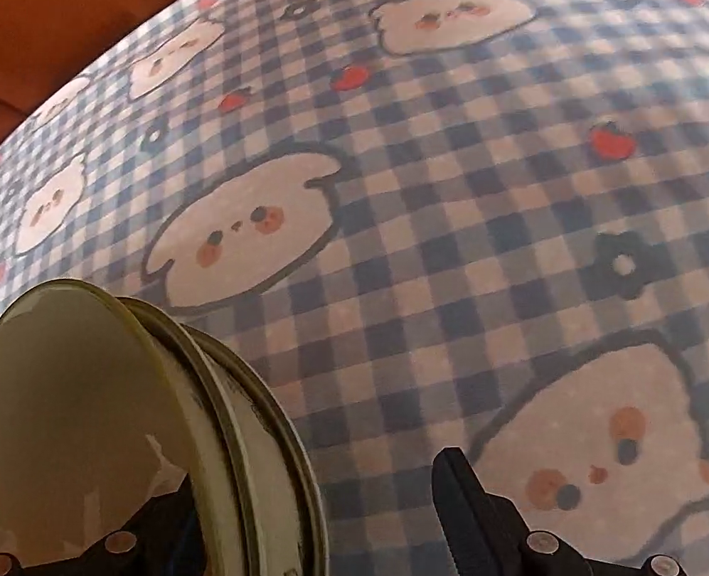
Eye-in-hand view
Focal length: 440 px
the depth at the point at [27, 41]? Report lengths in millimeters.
It's 321 mm away.
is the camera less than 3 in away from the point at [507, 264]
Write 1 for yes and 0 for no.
0
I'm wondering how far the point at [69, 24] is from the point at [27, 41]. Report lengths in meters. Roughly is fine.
Around 0.05 m, point to point.
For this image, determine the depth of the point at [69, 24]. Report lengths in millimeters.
Depth: 332 mm.
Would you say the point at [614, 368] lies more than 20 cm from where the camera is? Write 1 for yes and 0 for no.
0
